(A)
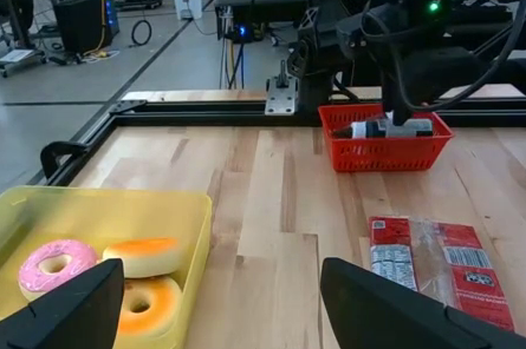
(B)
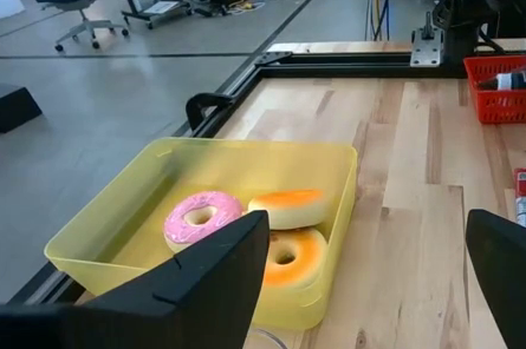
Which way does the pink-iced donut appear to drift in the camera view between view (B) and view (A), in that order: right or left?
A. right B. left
B.
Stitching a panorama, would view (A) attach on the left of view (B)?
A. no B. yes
A.
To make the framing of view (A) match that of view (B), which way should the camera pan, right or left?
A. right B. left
B.
